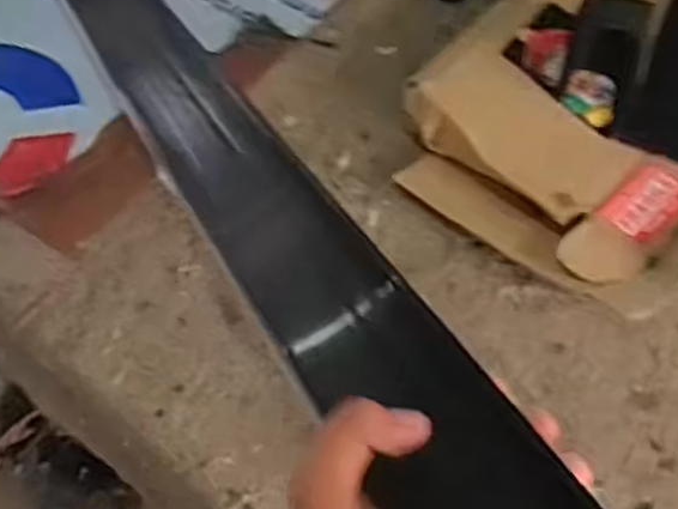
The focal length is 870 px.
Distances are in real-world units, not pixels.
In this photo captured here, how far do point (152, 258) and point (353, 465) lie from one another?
1.520ft

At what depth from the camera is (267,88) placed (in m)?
0.861

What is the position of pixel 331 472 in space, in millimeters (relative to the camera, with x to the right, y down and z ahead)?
(-3, 84, 326)

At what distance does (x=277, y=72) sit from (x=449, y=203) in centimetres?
23.1

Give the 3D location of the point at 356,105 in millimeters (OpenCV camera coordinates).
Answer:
(17, -135, 839)

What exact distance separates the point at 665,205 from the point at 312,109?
1.083 ft

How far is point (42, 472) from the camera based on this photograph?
4.219 ft

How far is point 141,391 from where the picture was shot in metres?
0.680

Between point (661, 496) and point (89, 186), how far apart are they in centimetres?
55.0

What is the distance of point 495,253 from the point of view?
742 millimetres

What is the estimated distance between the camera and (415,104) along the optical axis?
2.585 feet

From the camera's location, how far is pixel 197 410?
671mm

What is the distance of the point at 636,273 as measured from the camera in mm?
703

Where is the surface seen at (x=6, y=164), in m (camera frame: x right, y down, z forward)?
(-0.305, -0.079, 0.819)

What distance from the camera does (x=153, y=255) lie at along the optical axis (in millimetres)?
753

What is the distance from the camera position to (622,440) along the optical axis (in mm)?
644

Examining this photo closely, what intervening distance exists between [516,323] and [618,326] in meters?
0.081

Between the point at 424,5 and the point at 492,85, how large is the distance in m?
0.169
